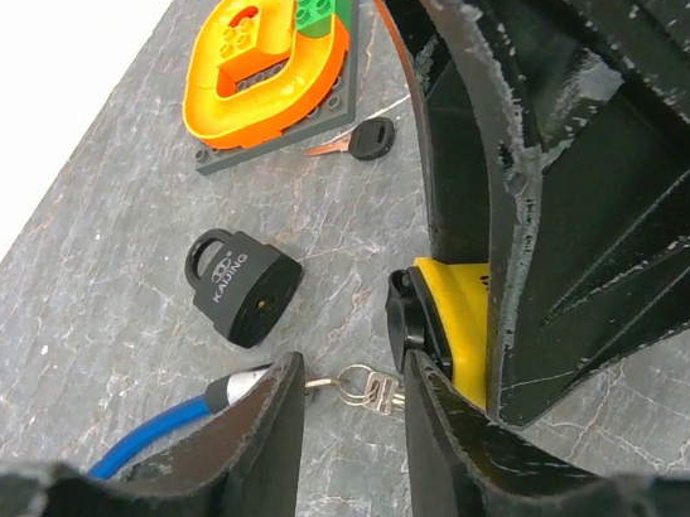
Query: Which side of the padlock at pixel (x=457, y=323) are the gripper jaws on in the image, right or left?
Result: Left.
Query: Does sliding the padlock at pixel (x=457, y=323) across to the loose key at pixel (x=358, y=141) bring it closer to the camera or take it farther from the camera?
Result: Farther.
Query: Starting from the loose key at pixel (x=358, y=141), which way in the image do you go to reach the padlock at pixel (x=457, y=323): up or down?
Result: Down.
